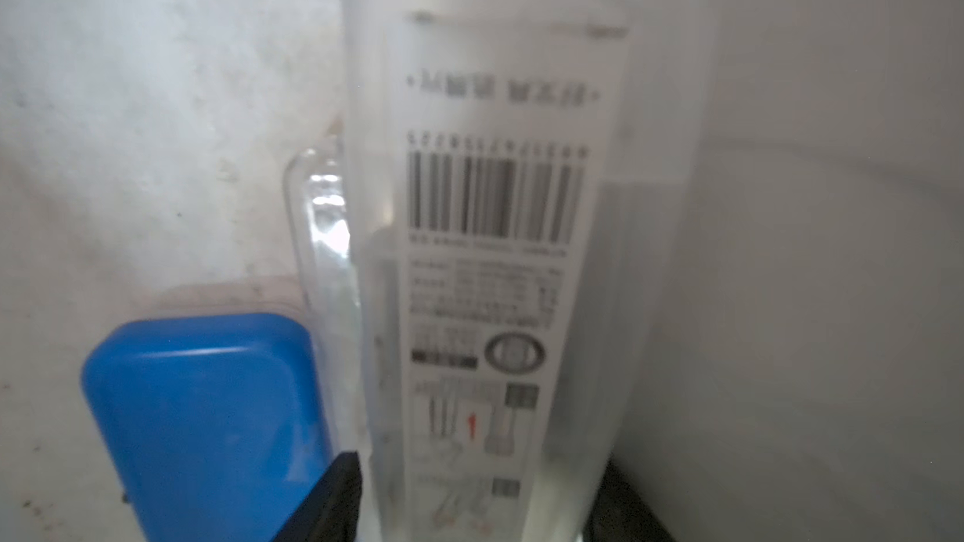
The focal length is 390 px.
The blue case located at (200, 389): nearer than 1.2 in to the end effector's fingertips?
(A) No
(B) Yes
(A)
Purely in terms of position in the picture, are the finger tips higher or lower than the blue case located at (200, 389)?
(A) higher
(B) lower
(B)
